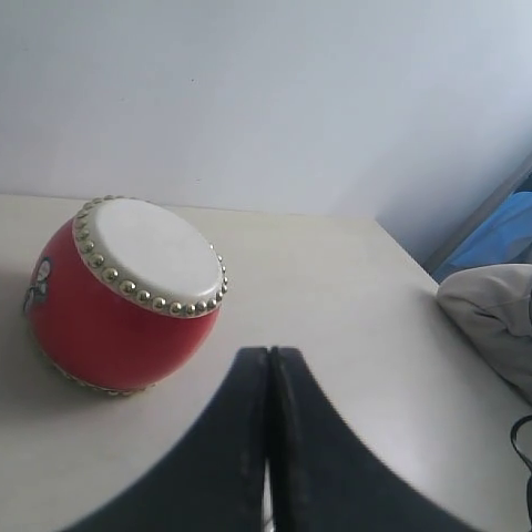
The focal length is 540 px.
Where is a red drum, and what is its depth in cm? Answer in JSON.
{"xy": [129, 287], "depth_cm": 36.3}
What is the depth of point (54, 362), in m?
0.395
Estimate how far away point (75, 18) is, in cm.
44.0
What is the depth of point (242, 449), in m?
0.077
